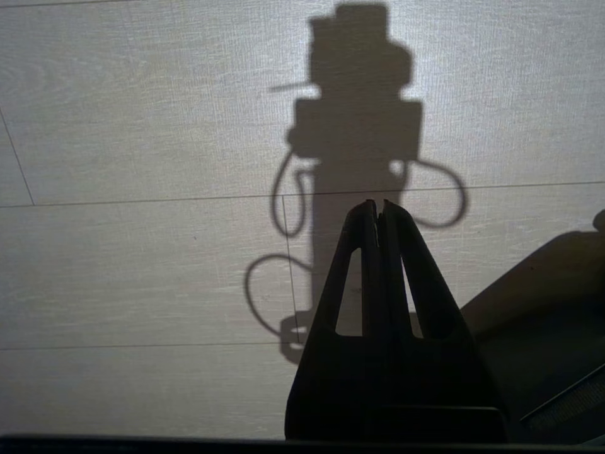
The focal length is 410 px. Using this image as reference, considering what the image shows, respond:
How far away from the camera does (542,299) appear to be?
1.530 ft

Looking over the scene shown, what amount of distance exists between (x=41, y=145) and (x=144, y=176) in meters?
0.113

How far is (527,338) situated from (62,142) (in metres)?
0.556

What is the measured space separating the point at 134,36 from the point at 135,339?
0.365 m

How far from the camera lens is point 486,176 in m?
0.423

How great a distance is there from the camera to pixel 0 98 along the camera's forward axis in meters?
0.453

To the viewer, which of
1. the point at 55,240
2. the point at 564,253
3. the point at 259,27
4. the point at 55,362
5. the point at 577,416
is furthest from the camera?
the point at 55,362

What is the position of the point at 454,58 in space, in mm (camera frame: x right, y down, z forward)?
(148, -164, 385)

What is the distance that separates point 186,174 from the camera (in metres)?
0.459

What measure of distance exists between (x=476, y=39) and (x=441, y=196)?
15.8cm

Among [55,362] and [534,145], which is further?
[55,362]

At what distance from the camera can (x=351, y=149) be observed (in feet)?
1.406

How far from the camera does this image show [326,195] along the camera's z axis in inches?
17.71

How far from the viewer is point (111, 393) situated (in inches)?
23.42

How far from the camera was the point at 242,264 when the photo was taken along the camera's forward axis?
1.616ft

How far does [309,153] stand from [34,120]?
0.957 ft

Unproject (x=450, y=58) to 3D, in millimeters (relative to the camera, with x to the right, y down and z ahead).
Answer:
(145, -164, 385)

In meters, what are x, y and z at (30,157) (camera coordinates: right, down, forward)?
(-0.295, -0.075, 0.474)

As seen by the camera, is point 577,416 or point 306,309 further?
point 306,309

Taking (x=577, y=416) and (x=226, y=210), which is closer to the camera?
(x=577, y=416)

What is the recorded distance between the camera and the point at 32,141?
0.467m

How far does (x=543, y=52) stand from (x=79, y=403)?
731mm

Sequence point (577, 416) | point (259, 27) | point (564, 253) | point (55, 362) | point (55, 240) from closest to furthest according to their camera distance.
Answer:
1. point (577, 416)
2. point (259, 27)
3. point (564, 253)
4. point (55, 240)
5. point (55, 362)
